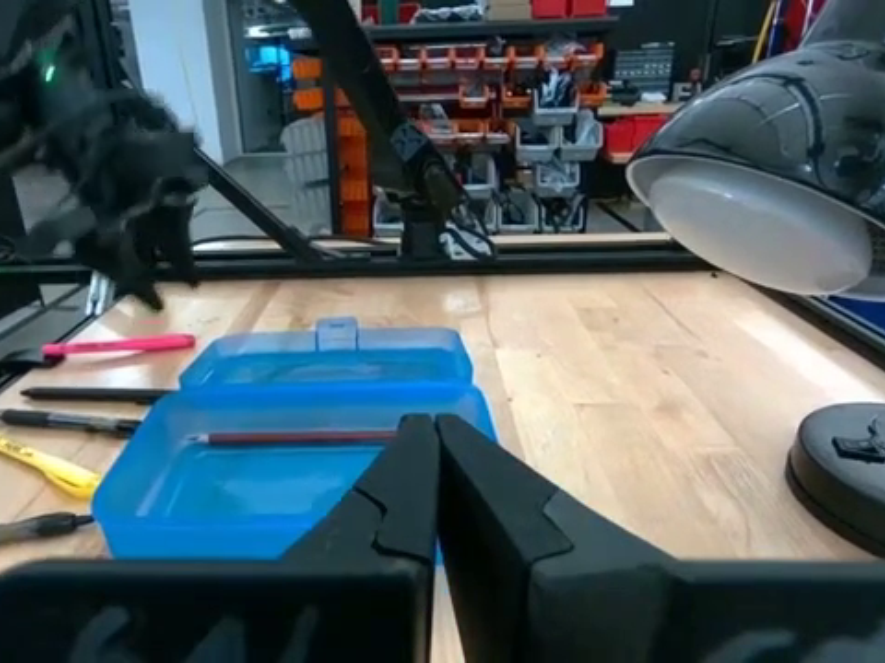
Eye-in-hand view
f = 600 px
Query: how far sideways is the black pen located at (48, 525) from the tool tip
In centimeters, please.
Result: left 19.8 centimeters
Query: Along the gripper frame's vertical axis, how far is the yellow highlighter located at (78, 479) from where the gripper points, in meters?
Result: down 0.164 meters
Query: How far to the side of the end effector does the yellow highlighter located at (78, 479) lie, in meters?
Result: left 0.198 meters
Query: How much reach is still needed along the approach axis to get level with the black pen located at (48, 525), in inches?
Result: 7.3 inches
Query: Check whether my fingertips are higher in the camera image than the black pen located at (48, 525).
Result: yes
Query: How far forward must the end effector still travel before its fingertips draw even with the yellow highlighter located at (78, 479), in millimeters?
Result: 225 millimeters
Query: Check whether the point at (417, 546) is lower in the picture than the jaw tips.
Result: yes
